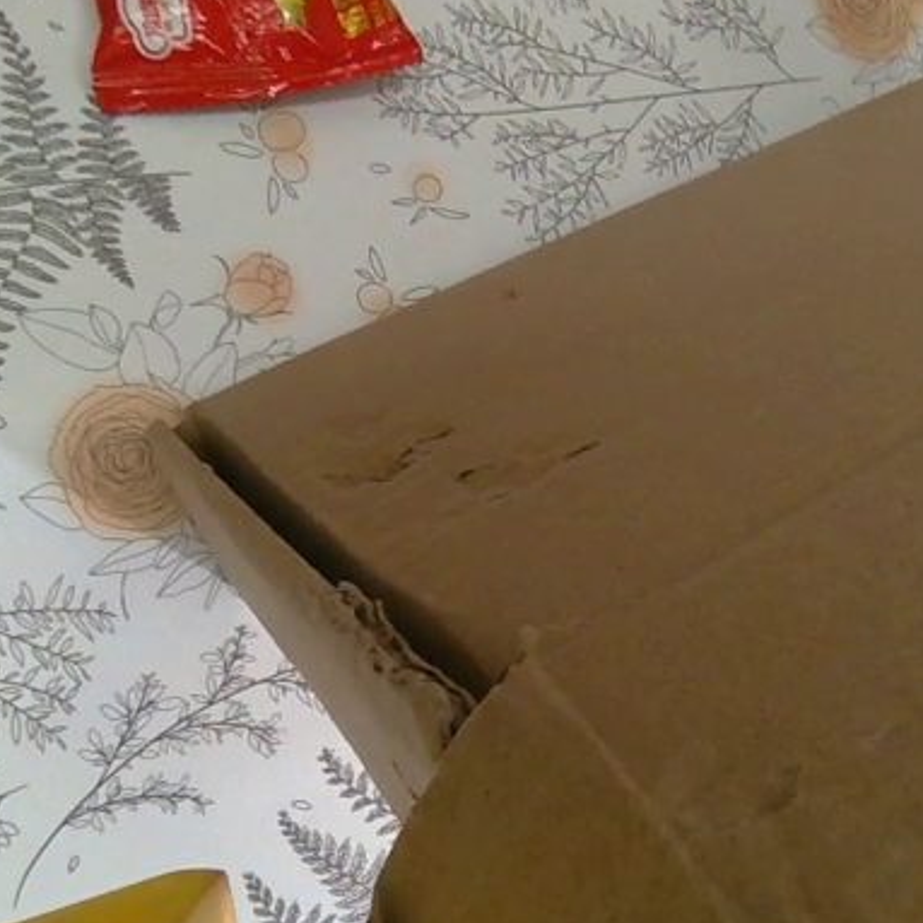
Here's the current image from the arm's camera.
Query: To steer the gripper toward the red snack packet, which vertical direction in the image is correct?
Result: up
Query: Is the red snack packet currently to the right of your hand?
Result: no
